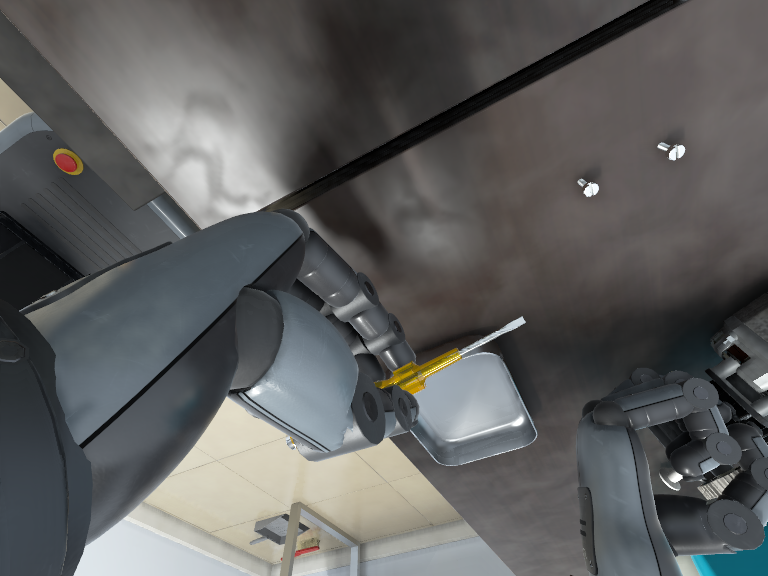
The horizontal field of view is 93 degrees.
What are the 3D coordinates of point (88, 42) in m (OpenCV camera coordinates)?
(-0.125, -0.103, 0.155)

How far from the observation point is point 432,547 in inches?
86.15

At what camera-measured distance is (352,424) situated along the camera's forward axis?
0.105m

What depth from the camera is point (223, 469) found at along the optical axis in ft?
5.879

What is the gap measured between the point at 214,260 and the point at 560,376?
0.286 m

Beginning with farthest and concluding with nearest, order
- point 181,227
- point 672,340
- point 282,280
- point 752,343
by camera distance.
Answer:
point 181,227 > point 672,340 > point 752,343 > point 282,280

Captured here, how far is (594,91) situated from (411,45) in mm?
88

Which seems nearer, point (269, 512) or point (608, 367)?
point (608, 367)

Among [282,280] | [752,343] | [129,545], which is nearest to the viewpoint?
[282,280]

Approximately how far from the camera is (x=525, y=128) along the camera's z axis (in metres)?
0.181

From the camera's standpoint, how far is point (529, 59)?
163 mm

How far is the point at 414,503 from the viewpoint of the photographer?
6.785ft

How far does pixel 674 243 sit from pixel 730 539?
0.527 ft

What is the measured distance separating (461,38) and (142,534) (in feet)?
8.460

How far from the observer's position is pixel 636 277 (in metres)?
0.237

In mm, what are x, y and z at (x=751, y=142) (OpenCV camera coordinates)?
(188, -74, 188)

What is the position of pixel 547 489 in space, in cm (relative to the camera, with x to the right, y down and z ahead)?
(18.1, 22.3, 40.7)

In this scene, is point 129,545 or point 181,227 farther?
point 129,545

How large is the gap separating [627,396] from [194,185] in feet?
0.874

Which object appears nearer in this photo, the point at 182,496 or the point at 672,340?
the point at 672,340

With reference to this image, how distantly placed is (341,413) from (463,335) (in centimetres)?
17.6

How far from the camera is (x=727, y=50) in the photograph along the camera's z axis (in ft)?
0.536

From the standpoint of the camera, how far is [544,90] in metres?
0.171
